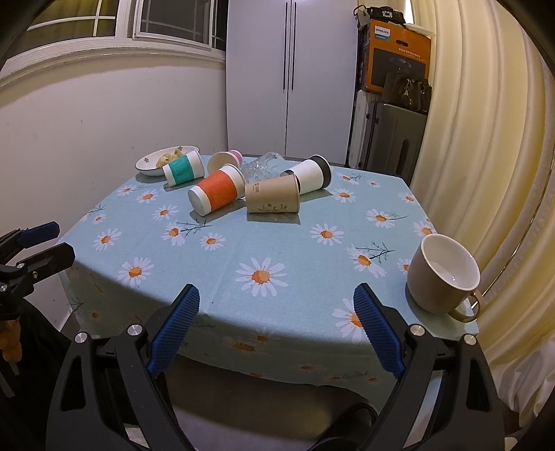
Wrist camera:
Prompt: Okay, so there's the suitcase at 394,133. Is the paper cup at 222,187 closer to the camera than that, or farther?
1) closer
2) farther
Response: 1

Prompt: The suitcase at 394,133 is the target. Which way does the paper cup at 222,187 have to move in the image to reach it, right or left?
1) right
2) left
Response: 1

